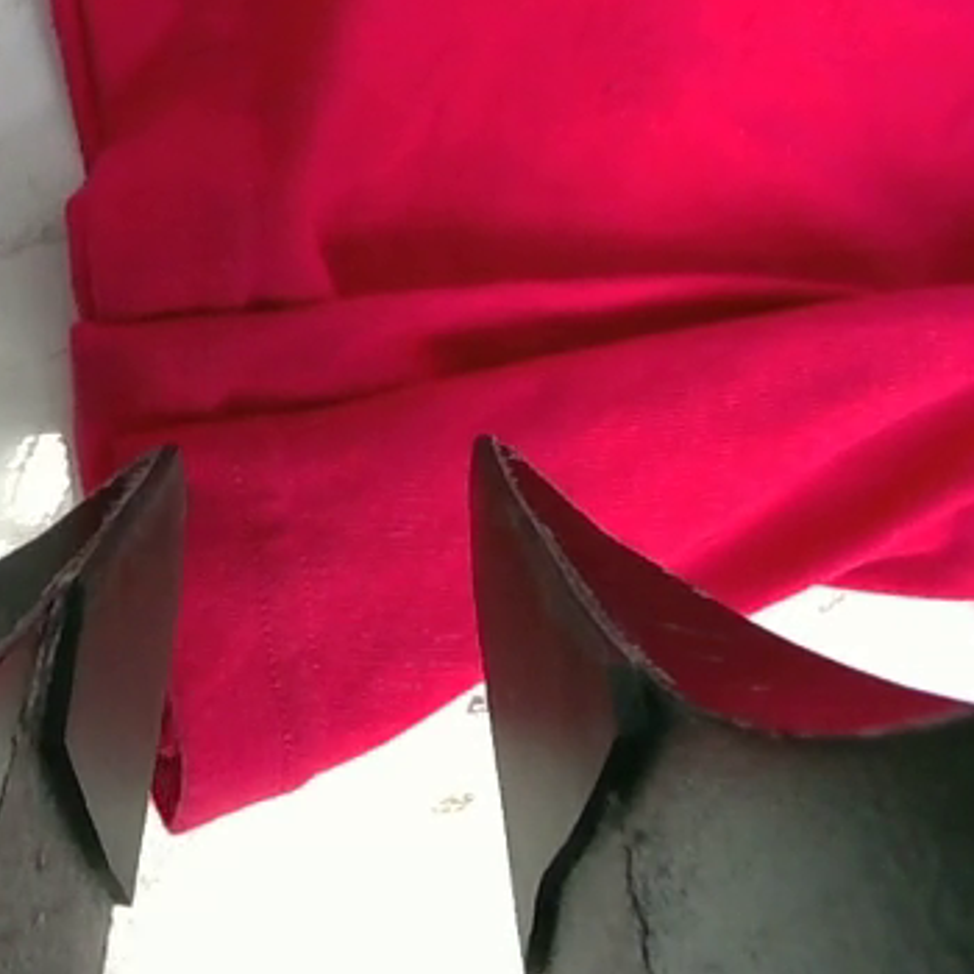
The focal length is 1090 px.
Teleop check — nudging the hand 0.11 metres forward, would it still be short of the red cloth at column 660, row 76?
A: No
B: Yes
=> A
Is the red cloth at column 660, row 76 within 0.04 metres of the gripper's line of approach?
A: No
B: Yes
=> A
